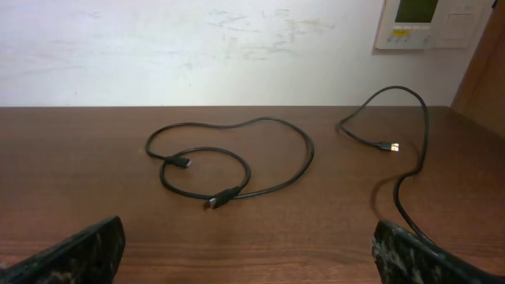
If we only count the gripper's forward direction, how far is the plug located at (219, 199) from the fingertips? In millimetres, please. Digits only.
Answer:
200
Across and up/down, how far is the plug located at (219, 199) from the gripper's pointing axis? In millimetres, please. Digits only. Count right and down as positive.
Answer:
[-41, 137]
